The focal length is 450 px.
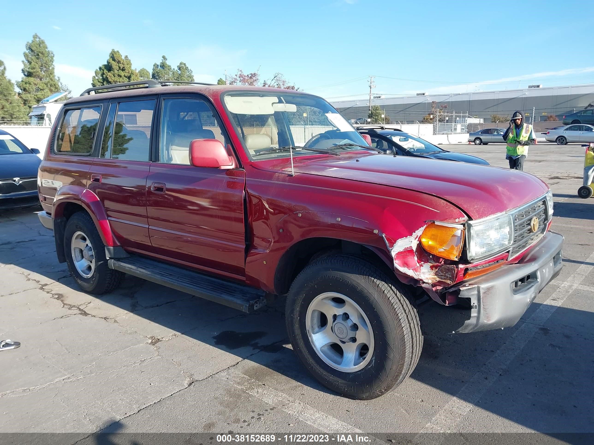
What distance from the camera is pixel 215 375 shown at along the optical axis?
10.7 ft

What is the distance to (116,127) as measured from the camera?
14.8ft

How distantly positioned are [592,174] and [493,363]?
7883 millimetres

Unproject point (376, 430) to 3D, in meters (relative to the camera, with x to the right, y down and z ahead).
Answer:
(0.47, 1.22, 2.61)

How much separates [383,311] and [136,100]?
3.17 m

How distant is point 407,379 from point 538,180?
6.13ft

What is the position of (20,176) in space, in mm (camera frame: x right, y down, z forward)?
(-5694, -956, 9156)

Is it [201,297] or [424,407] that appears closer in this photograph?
[424,407]

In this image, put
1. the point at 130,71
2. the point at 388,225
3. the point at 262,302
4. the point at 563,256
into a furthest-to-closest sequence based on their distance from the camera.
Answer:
the point at 130,71
the point at 563,256
the point at 262,302
the point at 388,225

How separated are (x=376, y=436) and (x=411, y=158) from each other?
2.27 meters

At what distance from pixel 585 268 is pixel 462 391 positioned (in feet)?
10.6

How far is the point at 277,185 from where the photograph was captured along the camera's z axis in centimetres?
310

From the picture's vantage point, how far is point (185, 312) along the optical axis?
4.43m

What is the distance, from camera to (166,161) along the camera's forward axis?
12.9 feet

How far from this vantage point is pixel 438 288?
2553mm

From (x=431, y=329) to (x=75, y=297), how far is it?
3.76m

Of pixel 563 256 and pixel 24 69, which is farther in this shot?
pixel 24 69

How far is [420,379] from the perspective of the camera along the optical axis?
3125 mm

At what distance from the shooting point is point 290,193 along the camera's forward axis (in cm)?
300

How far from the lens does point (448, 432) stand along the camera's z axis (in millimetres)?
2568

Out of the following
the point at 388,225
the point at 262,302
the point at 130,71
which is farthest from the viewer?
the point at 130,71

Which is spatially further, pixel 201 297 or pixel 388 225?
pixel 201 297

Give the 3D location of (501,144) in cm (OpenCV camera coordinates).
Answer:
(1581, -602, 3444)
